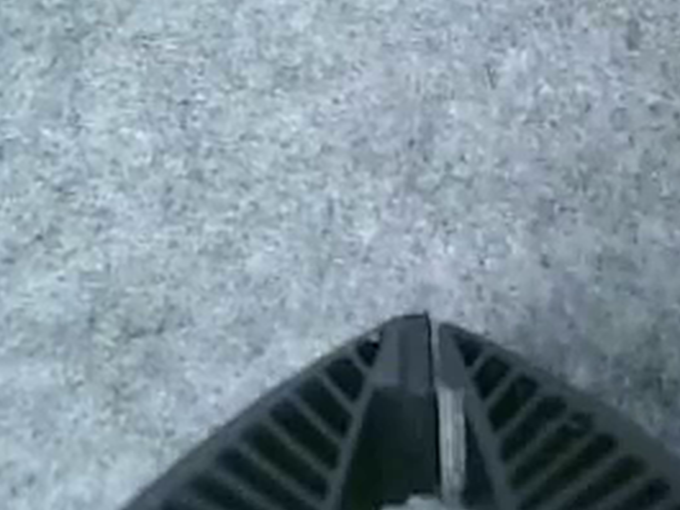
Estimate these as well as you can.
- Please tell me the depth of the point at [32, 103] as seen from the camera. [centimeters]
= 19.9
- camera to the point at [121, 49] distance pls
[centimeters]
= 20.3
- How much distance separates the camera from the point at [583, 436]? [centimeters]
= 10.8
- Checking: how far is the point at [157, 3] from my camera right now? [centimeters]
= 20.6
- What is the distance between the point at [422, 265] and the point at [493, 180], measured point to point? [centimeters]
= 2.0
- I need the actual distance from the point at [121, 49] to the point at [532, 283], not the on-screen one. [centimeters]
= 8.0
